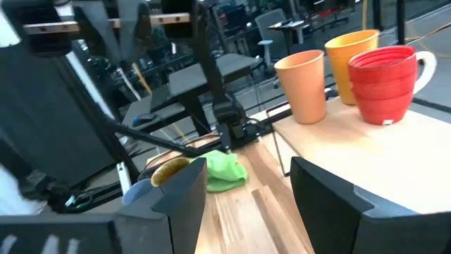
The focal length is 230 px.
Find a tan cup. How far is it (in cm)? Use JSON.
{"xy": [299, 69], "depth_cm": 39.2}
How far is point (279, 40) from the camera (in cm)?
347.8
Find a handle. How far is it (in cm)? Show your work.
Pixel: (425, 56)
Opposite edges: (424, 86), (426, 51)
Size in the image = sqrt((426 - 424)^2 + (86 - 51)^2) = 35 px
Actual size: about 5.3 cm
Depth = focal length * actual size / size in the image = 230 * 5.3 / 35 = 34.8 cm
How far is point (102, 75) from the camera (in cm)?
381.8
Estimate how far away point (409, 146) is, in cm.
31.9
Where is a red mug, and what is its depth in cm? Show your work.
Pixel: (382, 67)
Opposite edges: (352, 90), (429, 79)
Size in the image = sqrt((429 - 352)^2 + (90 - 79)^2) = 78 px
Actual size: about 11.9 cm
Depth = focal length * actual size / size in the image = 230 * 11.9 / 78 = 35.1 cm
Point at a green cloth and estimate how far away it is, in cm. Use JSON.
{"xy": [226, 172], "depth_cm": 61.7}
